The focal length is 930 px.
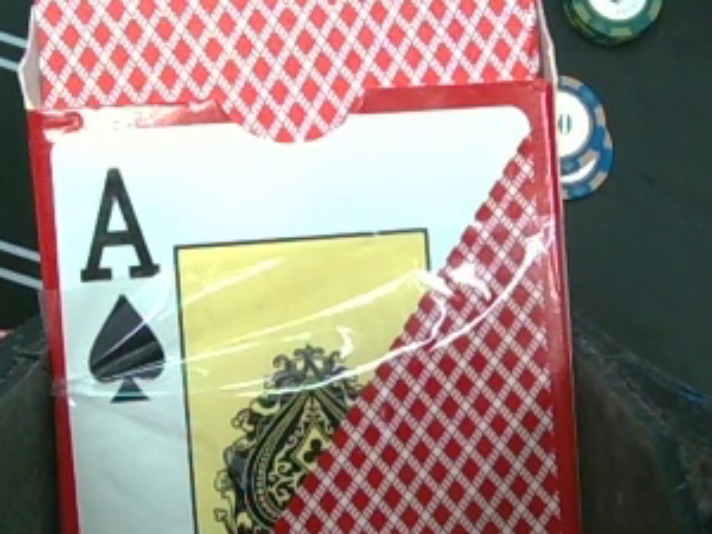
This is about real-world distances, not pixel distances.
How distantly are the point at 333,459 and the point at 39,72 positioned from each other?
59 mm

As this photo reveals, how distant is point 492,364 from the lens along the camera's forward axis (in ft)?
0.38

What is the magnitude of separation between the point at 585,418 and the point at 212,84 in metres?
0.06

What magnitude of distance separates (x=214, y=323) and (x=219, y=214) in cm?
1.3

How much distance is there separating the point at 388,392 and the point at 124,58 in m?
0.05

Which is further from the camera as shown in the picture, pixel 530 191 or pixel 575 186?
pixel 575 186

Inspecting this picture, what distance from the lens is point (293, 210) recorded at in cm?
11.2

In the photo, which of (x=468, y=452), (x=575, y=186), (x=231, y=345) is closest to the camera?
(x=468, y=452)

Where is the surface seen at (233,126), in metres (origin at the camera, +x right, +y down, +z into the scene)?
(-0.015, -0.017, 0.113)

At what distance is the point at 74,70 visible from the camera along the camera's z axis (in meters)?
0.11

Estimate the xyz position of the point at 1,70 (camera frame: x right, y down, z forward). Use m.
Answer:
(-0.142, -0.078, 0.362)

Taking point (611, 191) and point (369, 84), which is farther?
point (611, 191)

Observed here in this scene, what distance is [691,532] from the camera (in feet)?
0.26

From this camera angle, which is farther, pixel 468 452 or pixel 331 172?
pixel 331 172

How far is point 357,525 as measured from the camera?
0.11 metres

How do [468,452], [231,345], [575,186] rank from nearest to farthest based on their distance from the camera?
[468,452] → [231,345] → [575,186]

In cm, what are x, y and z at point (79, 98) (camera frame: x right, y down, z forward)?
(-3.4, -2.1, 11.2)

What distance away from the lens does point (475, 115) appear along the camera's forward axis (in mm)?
115

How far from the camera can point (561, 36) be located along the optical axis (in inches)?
15.19

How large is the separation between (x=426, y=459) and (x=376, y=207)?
0.04 metres

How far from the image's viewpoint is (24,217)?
0.36 m

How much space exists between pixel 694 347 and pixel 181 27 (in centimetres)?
32.6

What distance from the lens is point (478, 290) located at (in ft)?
0.38
